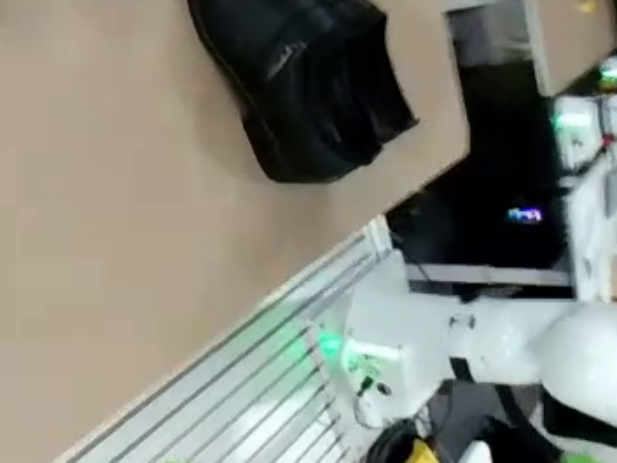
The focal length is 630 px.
the depth at the spot at 42,380, in metres?
0.394 metres
Find the real distance, not the image one, between the spot at 156,53 and the spot at 506,355. Report lengths in metres.
0.529 metres
Report the depth value at the spot at 506,355. Report lengths in metres.
0.735 metres
Camera distance of the spot at 596,149, in metres?
1.779 metres
distance from camera to the spot at 598,133, in metres?
1.732 metres
Work out how far the spot at 324,357 is from the camera's viewpoint. Report lengths in metres.
0.834 metres
Say the depth of the spot at 514,51. Report lengths in metres.
1.944 metres
